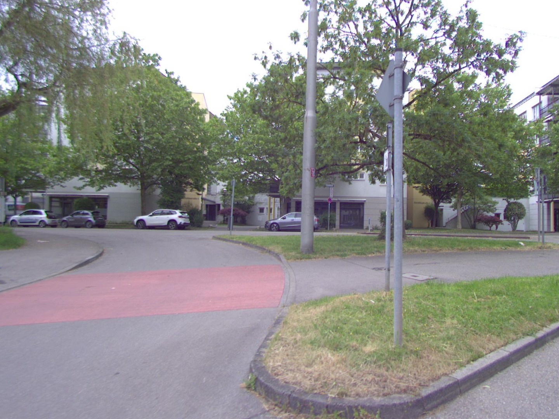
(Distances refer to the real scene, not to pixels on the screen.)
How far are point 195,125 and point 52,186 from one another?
2217cm

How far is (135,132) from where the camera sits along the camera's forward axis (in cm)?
3529

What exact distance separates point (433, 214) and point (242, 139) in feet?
75.7

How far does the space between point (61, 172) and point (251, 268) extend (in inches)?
1324

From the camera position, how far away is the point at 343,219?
3841cm

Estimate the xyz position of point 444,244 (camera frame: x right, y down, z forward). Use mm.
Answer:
(5738, 1187, 13131)

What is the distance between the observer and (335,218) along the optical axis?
32979 millimetres

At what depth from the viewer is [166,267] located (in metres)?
10.2

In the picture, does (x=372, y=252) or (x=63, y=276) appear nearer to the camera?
(x=63, y=276)

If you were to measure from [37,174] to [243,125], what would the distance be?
20937mm

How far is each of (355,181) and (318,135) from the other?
2771cm

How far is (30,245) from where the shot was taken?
45.8 feet

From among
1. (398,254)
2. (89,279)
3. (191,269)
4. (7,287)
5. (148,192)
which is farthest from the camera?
(148,192)

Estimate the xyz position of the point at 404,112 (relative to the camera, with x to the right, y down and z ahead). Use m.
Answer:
(1.18, -0.88, 3.58)

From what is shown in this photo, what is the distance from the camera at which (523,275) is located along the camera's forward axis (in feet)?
26.7

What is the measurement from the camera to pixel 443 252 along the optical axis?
12.1 metres

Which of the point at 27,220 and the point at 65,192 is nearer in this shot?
the point at 27,220

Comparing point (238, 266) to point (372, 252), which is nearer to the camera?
point (238, 266)

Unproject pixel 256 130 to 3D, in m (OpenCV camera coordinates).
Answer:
(-1.66, -5.67, 28.74)

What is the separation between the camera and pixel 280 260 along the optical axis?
11.3 metres

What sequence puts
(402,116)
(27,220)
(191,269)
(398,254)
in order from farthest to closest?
(27,220)
(398,254)
(191,269)
(402,116)

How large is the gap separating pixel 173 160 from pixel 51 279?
27036 mm

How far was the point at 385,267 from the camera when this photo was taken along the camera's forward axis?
9081mm
